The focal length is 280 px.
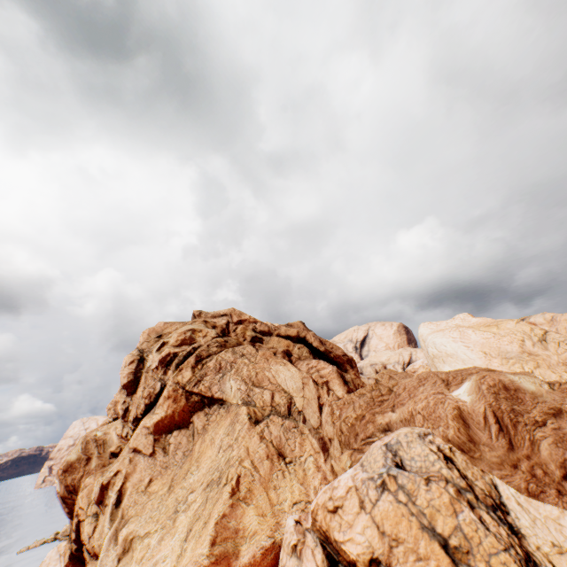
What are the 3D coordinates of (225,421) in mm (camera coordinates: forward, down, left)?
(24672, 11989, 5050)

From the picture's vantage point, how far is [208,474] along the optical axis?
2116 cm

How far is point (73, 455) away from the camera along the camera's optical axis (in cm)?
3525

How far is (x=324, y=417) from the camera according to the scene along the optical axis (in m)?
27.4

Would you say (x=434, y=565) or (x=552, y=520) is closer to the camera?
(x=434, y=565)

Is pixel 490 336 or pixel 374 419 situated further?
pixel 490 336

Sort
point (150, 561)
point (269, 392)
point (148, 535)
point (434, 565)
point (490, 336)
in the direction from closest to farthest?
point (434, 565) < point (150, 561) < point (148, 535) < point (269, 392) < point (490, 336)

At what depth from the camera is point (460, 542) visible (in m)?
14.4

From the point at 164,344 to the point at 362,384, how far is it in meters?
26.6

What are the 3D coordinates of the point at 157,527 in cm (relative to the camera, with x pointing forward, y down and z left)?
(1906, 1641, 849)

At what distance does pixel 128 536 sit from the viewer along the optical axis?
1900 centimetres

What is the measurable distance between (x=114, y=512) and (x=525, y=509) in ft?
88.0

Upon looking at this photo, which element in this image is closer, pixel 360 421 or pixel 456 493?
pixel 456 493

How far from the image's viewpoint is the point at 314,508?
57.1 feet

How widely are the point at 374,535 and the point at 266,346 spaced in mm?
22447

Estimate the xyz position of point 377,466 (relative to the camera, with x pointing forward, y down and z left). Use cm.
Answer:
(1795, 1159, -598)

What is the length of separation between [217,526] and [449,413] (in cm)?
1702

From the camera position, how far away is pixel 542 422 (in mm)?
18297

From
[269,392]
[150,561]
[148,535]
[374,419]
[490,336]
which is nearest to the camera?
[150,561]

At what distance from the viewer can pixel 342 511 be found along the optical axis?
55.2 feet

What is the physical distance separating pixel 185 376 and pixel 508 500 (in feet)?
82.1

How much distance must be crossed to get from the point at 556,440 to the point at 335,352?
85.2 feet

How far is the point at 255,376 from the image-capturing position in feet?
93.0
